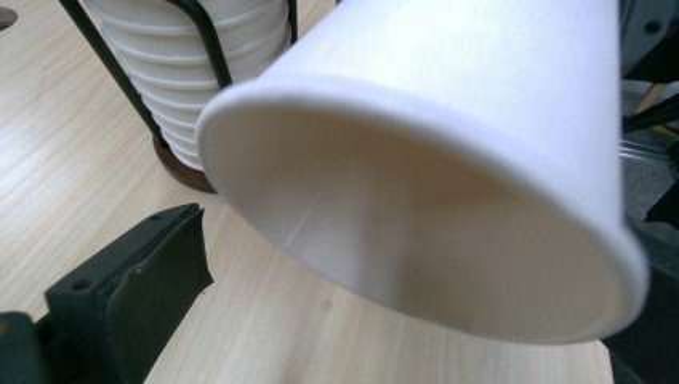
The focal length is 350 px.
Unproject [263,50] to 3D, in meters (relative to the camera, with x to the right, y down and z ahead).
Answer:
(-0.036, -0.067, 0.163)

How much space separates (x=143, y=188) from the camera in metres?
0.22

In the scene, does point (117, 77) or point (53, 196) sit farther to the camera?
point (53, 196)

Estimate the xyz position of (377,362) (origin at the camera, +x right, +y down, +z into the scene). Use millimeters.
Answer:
(19, 85, 173)

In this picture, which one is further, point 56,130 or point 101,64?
point 101,64

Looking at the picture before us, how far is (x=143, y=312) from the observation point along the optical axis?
7.0 centimetres

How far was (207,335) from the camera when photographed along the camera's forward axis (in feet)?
0.57

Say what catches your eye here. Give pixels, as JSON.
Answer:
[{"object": "thin black wire holder", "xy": [215, 47]}, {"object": "cup", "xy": [449, 199]}]

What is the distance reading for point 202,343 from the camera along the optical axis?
0.17 m

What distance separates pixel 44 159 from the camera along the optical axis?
0.23 m

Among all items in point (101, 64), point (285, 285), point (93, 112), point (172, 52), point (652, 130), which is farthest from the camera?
point (652, 130)

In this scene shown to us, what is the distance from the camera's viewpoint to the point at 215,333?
176 millimetres

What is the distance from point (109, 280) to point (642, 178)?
1408 mm

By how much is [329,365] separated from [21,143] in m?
0.25

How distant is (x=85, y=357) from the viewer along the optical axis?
6.1 cm

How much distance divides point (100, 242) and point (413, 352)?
0.605 ft

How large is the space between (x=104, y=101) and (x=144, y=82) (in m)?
0.13

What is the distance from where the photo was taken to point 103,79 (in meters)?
0.28
